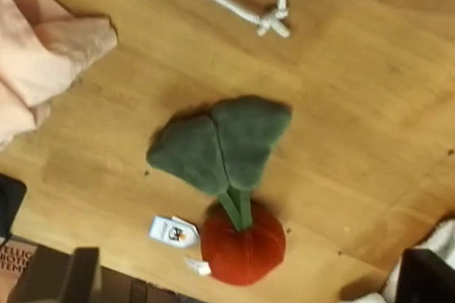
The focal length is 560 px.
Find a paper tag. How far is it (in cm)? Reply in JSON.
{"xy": [171, 231], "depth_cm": 58.1}
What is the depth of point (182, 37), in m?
0.44
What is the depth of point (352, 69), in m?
0.44
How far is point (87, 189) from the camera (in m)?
0.55
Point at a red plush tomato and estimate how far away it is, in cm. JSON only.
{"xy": [243, 256], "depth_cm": 51.2}
